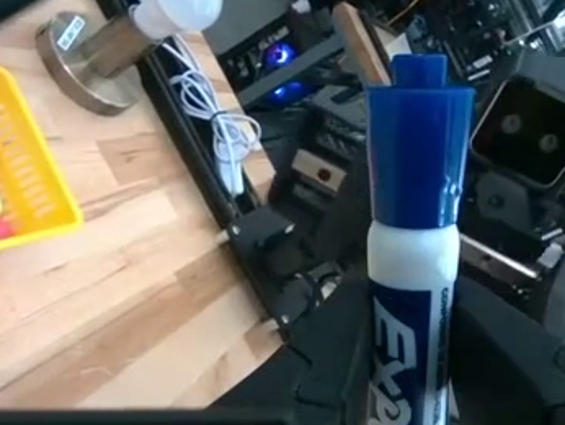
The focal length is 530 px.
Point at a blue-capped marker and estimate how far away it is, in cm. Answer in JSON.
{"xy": [407, 241], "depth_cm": 8.9}
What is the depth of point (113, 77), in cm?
48.8
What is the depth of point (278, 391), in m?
0.062
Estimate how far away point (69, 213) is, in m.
0.330
